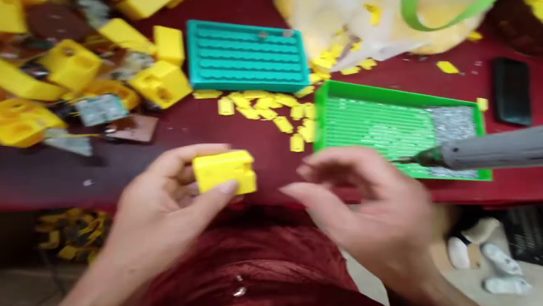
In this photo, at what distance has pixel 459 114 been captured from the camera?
33.8 centimetres

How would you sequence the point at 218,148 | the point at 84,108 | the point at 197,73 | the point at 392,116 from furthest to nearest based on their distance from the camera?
the point at 392,116
the point at 197,73
the point at 84,108
the point at 218,148

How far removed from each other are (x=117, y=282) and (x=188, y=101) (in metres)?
0.215

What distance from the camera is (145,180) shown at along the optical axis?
159 mm

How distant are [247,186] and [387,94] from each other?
235mm

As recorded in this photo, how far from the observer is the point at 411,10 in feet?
0.985

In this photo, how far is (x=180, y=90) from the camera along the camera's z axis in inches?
9.78

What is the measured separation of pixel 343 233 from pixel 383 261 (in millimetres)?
30

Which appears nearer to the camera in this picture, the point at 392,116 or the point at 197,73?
the point at 197,73

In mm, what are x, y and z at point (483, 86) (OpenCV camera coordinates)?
(363, -150, 403)

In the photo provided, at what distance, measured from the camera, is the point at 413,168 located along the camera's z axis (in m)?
0.319

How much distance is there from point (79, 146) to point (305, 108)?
0.788ft

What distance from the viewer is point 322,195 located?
0.463 feet

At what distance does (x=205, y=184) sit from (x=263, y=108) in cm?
15.0

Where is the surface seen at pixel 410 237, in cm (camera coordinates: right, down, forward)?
(7.7, 6.2, 13.1)

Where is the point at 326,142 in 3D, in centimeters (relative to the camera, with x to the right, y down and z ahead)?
(6.8, -1.7, 28.9)

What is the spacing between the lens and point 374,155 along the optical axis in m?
0.138

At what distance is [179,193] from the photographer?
0.634ft

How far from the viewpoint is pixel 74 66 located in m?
0.208

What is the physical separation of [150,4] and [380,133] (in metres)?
0.319

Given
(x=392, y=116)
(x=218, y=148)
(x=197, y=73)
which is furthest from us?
(x=392, y=116)

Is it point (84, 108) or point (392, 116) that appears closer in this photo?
point (84, 108)
